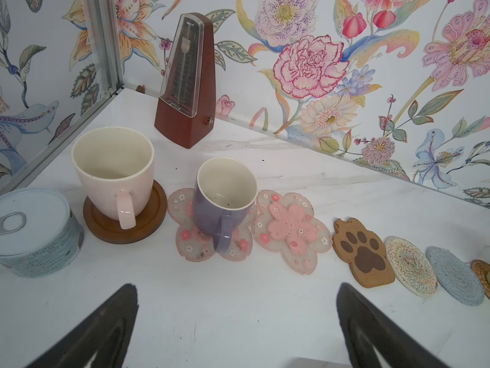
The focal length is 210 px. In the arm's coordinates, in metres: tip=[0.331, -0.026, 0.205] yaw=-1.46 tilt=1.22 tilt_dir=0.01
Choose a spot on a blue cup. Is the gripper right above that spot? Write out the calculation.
Blue cup: at (228, 210)
Spot straight below the gripper: (189, 348)
Error right in the image ≈ 0.020 m
Error up in the image ≈ 0.119 m
Image right, in the arm's axes = (cos(yaw), sin(yaw)) = (cos(-1.46), sin(-1.46)) = (0.111, -0.994)
Image up, in the arm's axes = (-sin(yaw), cos(yaw)) = (0.994, 0.111)
Move = error right * image right + error up * image up = 0.020 * (0.111, -0.994) + 0.119 * (0.994, 0.111) = (0.121, -0.007) m
Goal = tip + move = (0.331, -0.026) + (0.121, -0.007) = (0.452, -0.033) m
Length of the move = sqrt(0.121^2 + (-0.007)^2) = 0.121 m
Lined up (within 0.02 m)? 0.121 >= 0.02, so no
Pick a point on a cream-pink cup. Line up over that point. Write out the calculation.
Cream-pink cup: at (112, 152)
Spot straight below the gripper: (189, 348)
Error right in the image ≈ -0.133 m
Error up in the image ≈ 0.178 m
Image right, in the arm's axes = (cos(yaw), sin(yaw)) = (cos(-1.46), sin(-1.46)) = (0.111, -0.994)
Image up, in the arm's axes = (-sin(yaw), cos(yaw)) = (0.994, 0.111)
Move = error right * image right + error up * image up = -0.133 * (0.111, -0.994) + 0.178 * (0.994, 0.111) = (0.162, 0.152) m
Goal = tip + move = (0.331, -0.026) + (0.162, 0.152) = (0.493, 0.126) m
Length of the move = sqrt(0.162^2 + 0.152^2) = 0.222 m
Lined up before moving (within 0.02 m)? 0.222 >= 0.02, so no
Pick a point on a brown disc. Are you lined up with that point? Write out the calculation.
Brown disc: at (106, 229)
Spot straight below the gripper: (189, 348)
Error right in the image ≈ -0.129 m
Error up in the image ≈ 0.115 m
Image right, in the arm's axes = (cos(yaw), sin(yaw)) = (cos(-1.46), sin(-1.46)) = (0.111, -0.994)
Image up, in the arm's axes = (-sin(yaw), cos(yaw)) = (0.994, 0.111)
Move = error right * image right + error up * image up = -0.129 * (0.111, -0.994) + 0.115 * (0.994, 0.111) = (0.100, 0.141) m
Goal = tip + move = (0.331, -0.026) + (0.100, 0.141) = (0.431, 0.115) m
Length of the move = sqrt(0.100^2 + 0.141^2) = 0.173 m
Lined up (within 0.02 m)? 0.173 >= 0.02, so no
